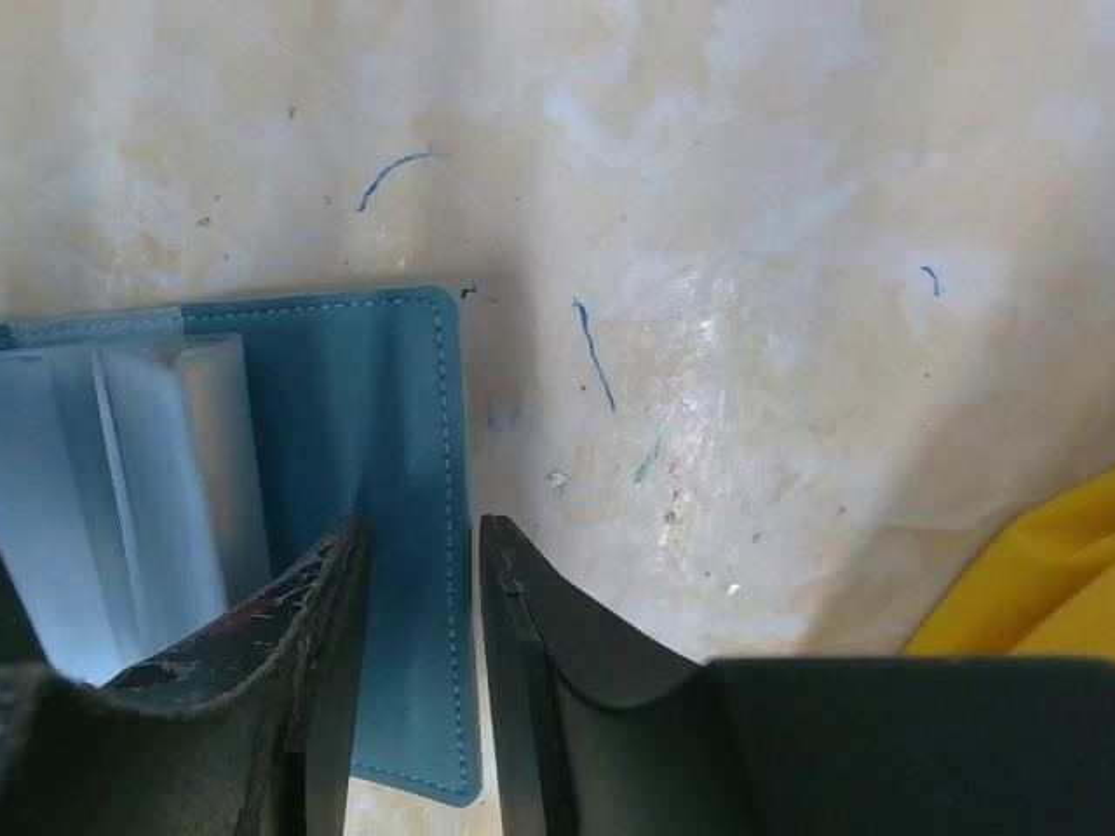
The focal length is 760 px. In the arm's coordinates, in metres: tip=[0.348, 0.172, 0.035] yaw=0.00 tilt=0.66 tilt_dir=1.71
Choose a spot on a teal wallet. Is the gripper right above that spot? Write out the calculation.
Teal wallet: at (351, 352)
Spot straight below the gripper: (430, 515)
Offset right in the picture ~ -0.017 m
Offset up in the picture ~ 0.033 m
Picture right, in the arm's axes = (cos(yaw), sin(yaw)) = (cos(0.00), sin(0.00)) = (1.000, 0.000)
Picture up, in the arm's axes = (-sin(yaw), cos(yaw)) = (0.000, 1.000)
Move = offset right * picture right + offset up * picture up = -0.017 * (1.000, 0.000) + 0.033 * (0.000, 1.000) = (-0.017, 0.033) m
Goal = tip + move = (0.348, 0.172) + (-0.017, 0.033) = (0.331, 0.205) m
Length of the move = sqrt((-0.017)**2 + 0.033**2) = 0.037 m
Lined up (within 0.02 m)? 0.037 >= 0.02, so no
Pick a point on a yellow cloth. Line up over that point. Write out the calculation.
Yellow cloth: at (1068, 591)
Spot straight below the gripper: (430, 515)
Offset right in the picture ~ 0.122 m
Offset up in the picture ~ -0.008 m
Picture right, in the arm's axes = (cos(yaw), sin(yaw)) = (cos(0.00), sin(0.00)) = (1.000, 0.000)
Picture up, in the arm's axes = (-sin(yaw), cos(yaw)) = (0.000, 1.000)
Move = offset right * picture right + offset up * picture up = 0.122 * (1.000, 0.000) + (-0.008) * (0.000, 1.000) = (0.122, -0.008) m
Goal = tip + move = (0.348, 0.172) + (0.122, -0.008) = (0.470, 0.164) m
Length of the move = sqrt(0.122**2 + (-0.008)**2) = 0.122 m
Lined up already (within 0.02 m)? 0.122 >= 0.02, so no
